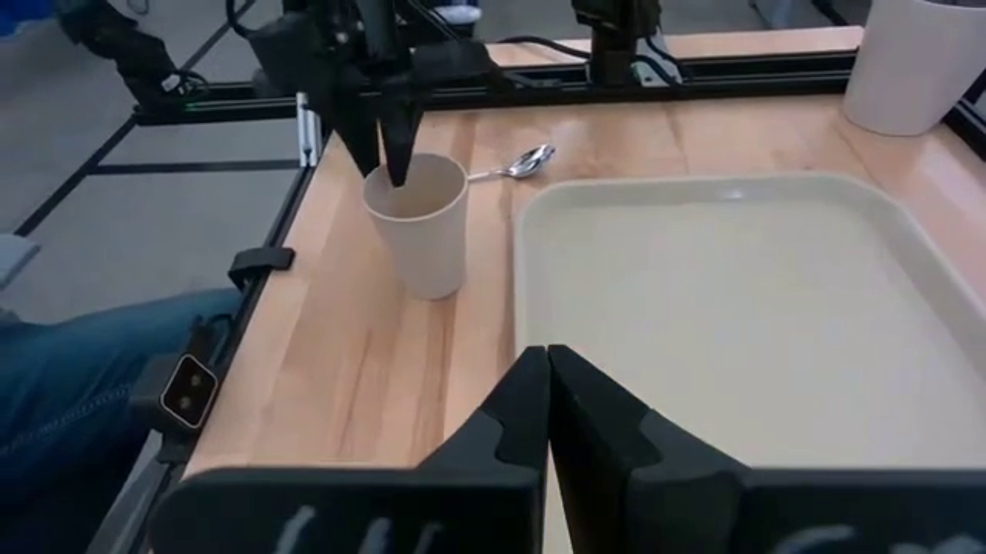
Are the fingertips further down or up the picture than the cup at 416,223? down
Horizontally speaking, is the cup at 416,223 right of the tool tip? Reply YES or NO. NO
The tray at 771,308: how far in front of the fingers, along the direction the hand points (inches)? 10.6 in
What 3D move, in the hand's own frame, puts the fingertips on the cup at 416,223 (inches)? left by 2.6 in / down by 1.2 in / forward by 9.7 in
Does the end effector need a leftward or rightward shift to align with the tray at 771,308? right
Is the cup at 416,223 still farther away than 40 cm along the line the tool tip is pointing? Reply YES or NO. NO
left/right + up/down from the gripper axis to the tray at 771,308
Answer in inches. right by 8.3 in / down by 4.1 in
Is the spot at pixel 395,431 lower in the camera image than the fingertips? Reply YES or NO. YES
